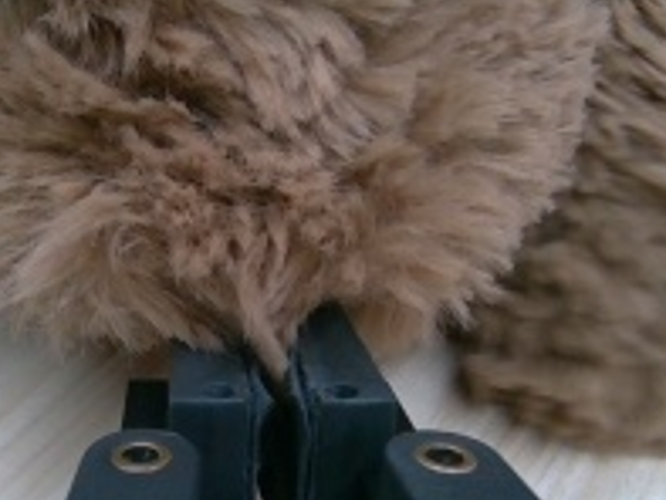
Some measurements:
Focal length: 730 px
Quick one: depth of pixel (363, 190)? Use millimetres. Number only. 89
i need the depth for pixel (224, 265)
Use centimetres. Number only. 8.3
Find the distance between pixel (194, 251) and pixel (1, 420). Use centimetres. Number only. 8.1
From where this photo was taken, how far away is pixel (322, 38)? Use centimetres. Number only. 8.3
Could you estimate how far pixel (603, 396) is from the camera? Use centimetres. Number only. 15.2
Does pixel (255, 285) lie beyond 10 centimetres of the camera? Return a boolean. False
